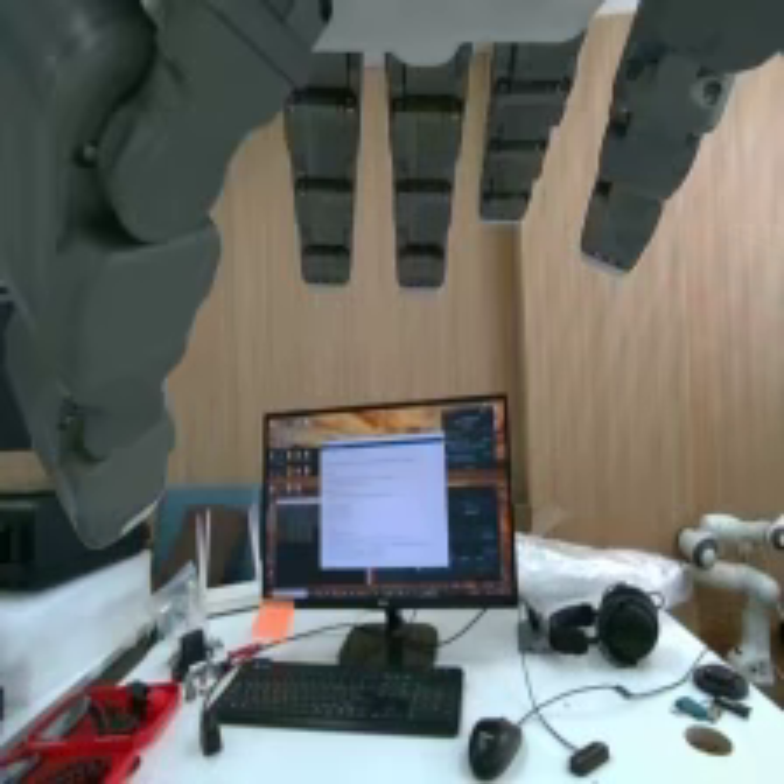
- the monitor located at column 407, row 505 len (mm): 525
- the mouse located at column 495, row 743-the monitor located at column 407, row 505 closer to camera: mouse
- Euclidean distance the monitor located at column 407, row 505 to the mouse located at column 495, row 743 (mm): 395
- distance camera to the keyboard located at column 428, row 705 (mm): 790
